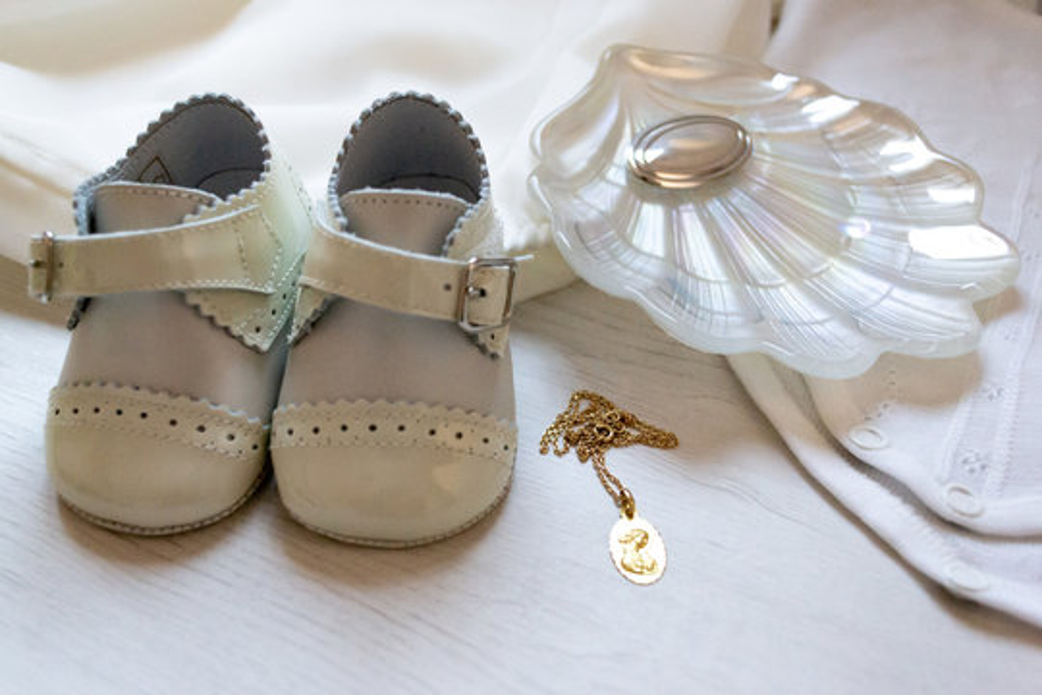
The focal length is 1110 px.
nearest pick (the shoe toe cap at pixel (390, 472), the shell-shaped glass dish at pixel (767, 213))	shoe toe cap
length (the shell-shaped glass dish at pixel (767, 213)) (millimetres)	140
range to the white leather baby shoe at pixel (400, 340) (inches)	10.2
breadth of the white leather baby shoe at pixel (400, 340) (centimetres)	4.9
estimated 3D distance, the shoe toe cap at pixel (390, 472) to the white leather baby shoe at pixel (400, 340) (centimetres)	3.2
